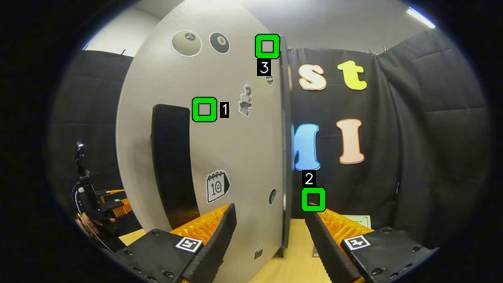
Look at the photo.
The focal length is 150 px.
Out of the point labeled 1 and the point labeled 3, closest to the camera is the point labeled 1.
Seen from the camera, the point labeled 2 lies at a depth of 74.5 centimeters.
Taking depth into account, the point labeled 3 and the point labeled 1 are 28.8 centimeters apart.
